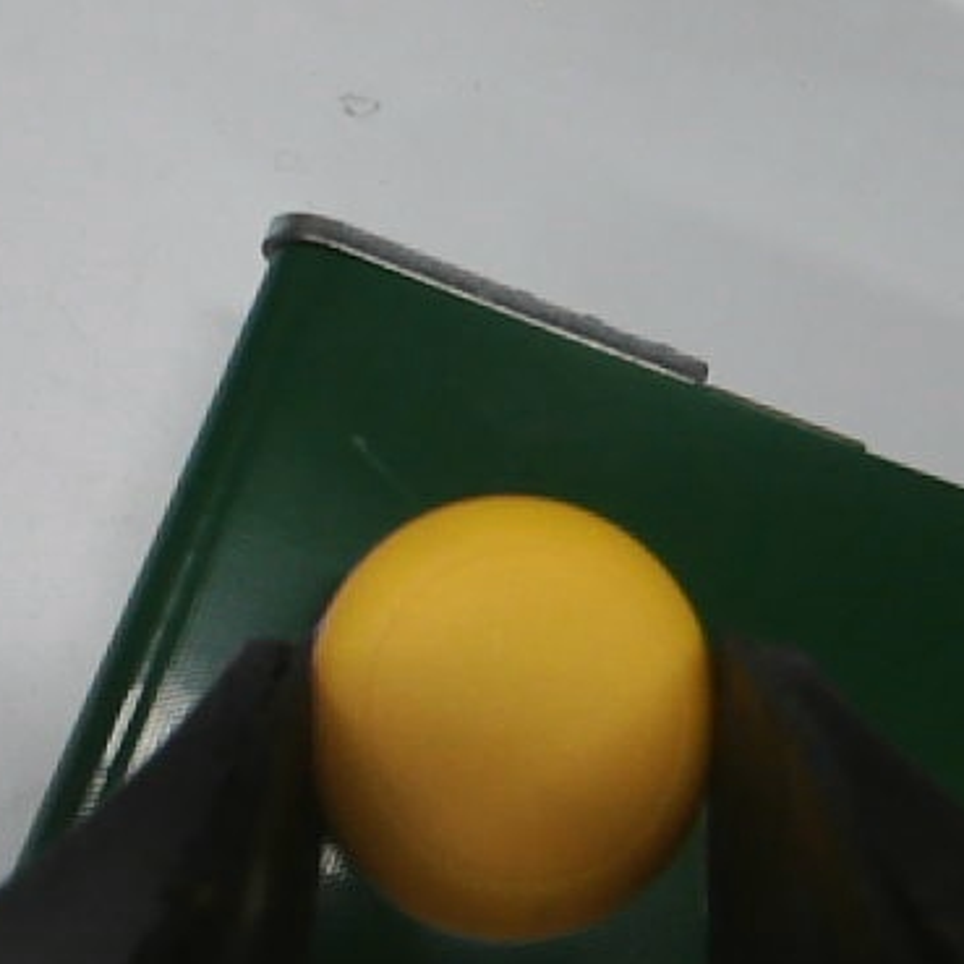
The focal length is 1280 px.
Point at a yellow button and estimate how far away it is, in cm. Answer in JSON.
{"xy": [513, 677], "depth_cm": 10.5}
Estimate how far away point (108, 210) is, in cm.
29.1
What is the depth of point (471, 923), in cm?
7.0
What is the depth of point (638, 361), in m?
0.230
